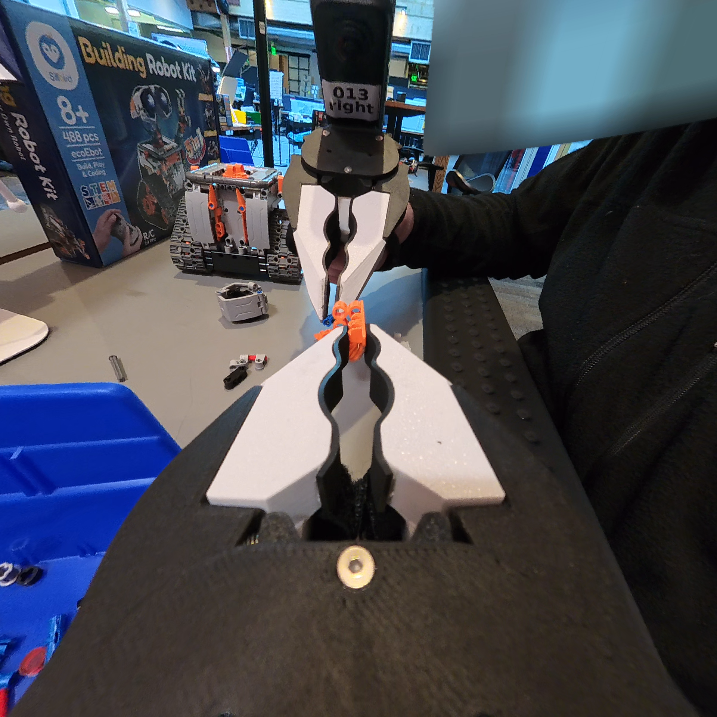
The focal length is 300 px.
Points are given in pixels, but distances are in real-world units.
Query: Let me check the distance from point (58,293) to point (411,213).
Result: roughly 37.7 cm
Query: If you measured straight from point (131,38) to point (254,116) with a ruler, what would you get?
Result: roughly 386.1 cm
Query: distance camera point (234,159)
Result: roughly 74.3 cm
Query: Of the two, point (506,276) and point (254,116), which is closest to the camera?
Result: point (506,276)
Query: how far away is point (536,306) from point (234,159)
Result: roughly 212.2 cm
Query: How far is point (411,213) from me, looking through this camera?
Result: roughly 28.6 cm
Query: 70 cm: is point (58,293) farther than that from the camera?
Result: no
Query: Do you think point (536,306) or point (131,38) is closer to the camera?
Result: point (131,38)
